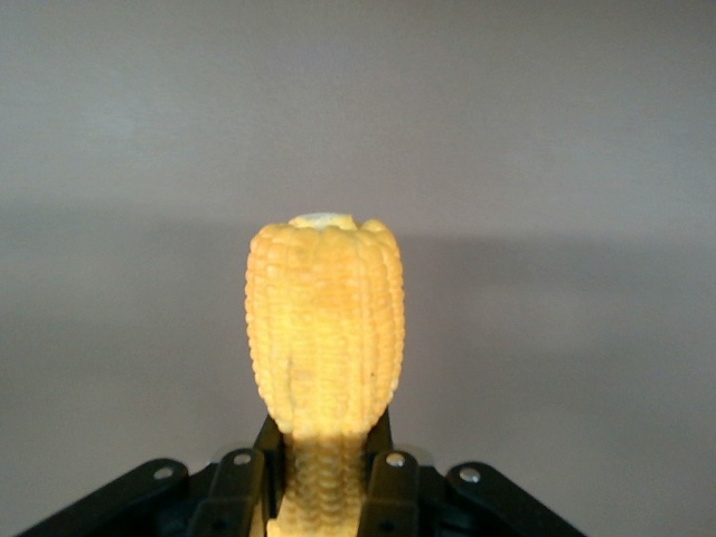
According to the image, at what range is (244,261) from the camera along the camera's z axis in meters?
0.273

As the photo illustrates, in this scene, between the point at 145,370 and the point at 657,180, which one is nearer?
the point at 657,180

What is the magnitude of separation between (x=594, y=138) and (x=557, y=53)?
0.175ft

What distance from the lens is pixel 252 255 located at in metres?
0.129

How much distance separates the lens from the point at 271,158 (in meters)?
0.260

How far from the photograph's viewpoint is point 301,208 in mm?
266

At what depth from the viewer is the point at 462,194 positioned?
262mm

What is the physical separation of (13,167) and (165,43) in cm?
12.2

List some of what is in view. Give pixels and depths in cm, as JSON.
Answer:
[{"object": "cob", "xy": [326, 326], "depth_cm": 12.3}]

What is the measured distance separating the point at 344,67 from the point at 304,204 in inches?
3.23

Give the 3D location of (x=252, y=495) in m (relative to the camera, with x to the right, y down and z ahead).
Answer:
(-0.024, 0.051, 0.097)

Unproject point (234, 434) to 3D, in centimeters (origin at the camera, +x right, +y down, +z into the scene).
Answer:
(-8.7, 11.4, 29.8)

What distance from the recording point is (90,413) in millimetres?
297

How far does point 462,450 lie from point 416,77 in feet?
0.797

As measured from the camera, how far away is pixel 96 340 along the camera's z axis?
28.6cm

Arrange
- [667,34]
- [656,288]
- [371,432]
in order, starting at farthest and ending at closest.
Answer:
[656,288], [667,34], [371,432]

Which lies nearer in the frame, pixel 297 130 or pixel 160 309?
pixel 297 130

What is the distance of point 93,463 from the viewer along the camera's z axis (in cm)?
30.5
